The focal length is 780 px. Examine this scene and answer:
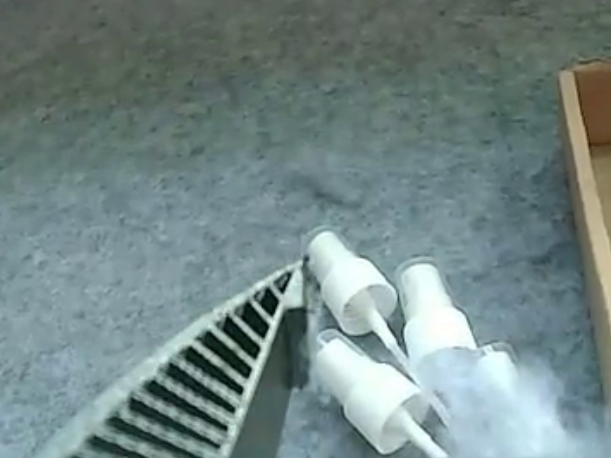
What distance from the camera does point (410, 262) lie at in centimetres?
29.2

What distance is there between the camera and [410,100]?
0.350 metres

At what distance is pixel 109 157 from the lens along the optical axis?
1.207 feet

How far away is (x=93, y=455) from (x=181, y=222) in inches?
9.58

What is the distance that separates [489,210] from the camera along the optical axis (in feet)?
0.984

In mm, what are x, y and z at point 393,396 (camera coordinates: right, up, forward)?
(27, -50, 238)

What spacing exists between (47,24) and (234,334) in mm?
394

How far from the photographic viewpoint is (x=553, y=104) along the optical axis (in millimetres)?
330

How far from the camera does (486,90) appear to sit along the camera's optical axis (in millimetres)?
344

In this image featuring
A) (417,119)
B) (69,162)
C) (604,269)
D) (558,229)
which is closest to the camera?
(604,269)

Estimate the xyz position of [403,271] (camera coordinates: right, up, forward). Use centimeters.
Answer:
(3.6, -1.6, 29.0)

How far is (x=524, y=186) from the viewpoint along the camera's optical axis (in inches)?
11.98

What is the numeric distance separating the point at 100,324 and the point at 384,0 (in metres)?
0.221

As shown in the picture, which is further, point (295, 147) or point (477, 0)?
point (477, 0)

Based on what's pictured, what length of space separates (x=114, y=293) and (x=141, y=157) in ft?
0.252

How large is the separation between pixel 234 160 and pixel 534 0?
171 mm

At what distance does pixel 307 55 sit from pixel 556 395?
0.699 feet

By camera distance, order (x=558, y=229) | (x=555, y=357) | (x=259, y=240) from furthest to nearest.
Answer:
(x=259, y=240) > (x=558, y=229) > (x=555, y=357)

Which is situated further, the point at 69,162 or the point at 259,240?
the point at 69,162

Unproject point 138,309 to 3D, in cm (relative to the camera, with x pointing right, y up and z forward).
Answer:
(-6.4, -3.1, 30.6)

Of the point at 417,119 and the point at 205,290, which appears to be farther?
the point at 417,119

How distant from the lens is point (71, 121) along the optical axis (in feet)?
1.289

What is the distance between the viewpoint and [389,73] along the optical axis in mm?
366
